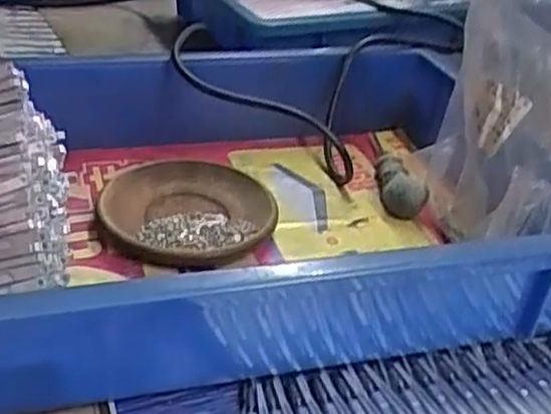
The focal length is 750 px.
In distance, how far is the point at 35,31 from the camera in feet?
2.519

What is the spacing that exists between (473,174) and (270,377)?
0.195 m

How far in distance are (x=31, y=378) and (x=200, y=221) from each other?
0.597ft

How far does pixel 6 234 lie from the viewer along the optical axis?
38.6 centimetres

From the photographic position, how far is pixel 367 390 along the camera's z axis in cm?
37.9

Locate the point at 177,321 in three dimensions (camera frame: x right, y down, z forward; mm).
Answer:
(-44, 51, 336)

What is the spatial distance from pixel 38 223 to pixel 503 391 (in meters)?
0.255

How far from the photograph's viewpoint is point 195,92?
0.566 metres

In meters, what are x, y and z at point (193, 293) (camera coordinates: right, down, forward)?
(-0.036, 0.038, 0.326)

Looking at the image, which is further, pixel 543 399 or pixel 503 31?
pixel 503 31

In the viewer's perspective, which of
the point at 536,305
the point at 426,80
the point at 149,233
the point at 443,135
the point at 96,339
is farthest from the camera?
the point at 426,80

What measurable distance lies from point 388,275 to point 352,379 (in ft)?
0.196

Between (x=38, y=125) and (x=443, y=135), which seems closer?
(x=38, y=125)

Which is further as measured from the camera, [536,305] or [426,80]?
[426,80]

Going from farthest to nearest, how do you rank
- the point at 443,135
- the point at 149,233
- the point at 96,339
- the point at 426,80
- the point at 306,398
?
the point at 426,80 > the point at 443,135 > the point at 149,233 > the point at 306,398 > the point at 96,339

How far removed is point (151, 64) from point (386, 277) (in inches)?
10.48

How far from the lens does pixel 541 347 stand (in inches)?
16.68

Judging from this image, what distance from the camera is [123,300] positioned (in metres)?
0.316

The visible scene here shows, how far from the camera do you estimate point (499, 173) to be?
466mm

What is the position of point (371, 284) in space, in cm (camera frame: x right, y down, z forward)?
(4.7, 3.8, 36.7)

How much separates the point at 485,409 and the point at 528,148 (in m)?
0.165

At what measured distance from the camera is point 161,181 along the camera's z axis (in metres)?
0.515

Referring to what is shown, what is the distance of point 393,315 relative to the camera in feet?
1.328
